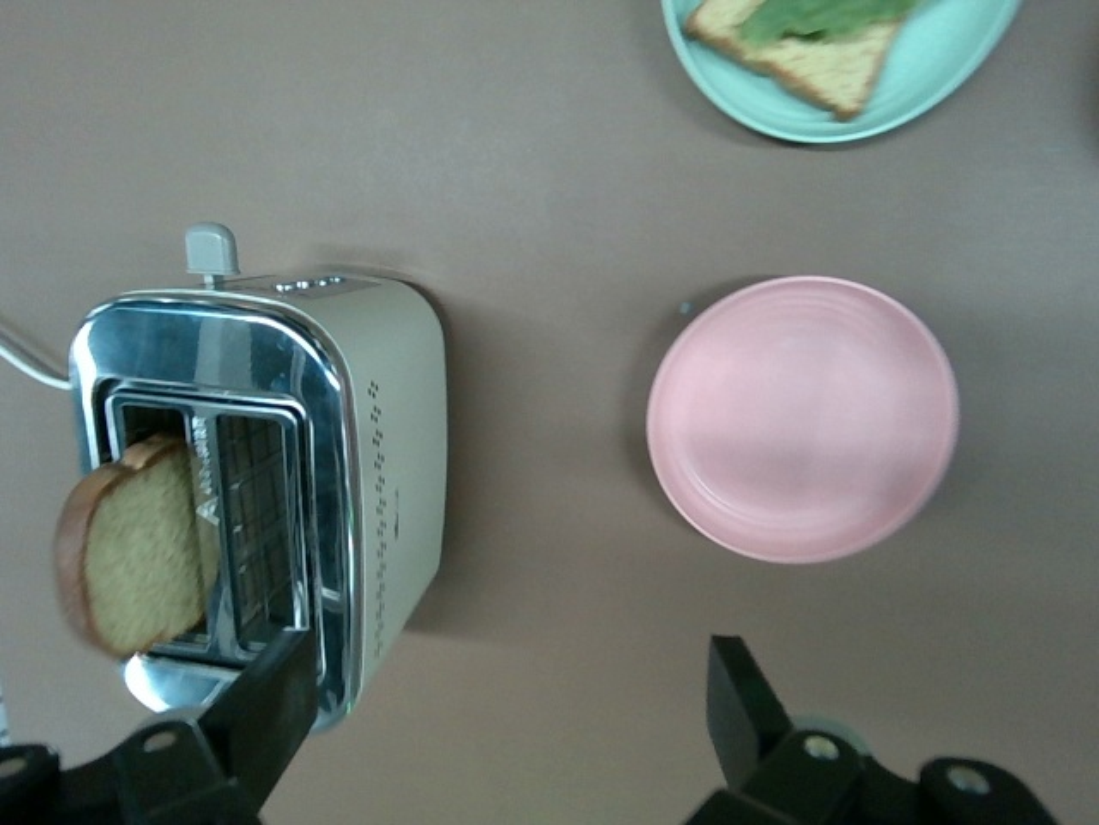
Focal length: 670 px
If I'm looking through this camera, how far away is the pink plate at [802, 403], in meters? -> Looks like 0.460 meters.
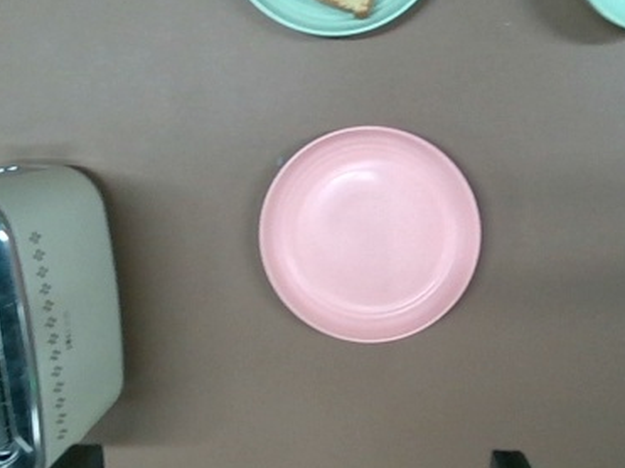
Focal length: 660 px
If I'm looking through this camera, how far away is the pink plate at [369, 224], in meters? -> Looks like 0.607 meters.
